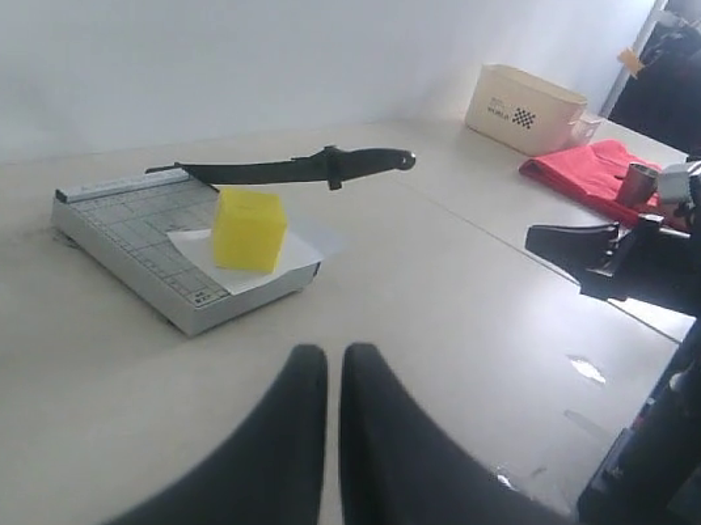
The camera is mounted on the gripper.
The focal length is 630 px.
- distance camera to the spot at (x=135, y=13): 76.8 cm
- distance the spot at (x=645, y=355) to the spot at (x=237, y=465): 85.4 cm
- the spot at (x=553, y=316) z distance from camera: 83.9 cm
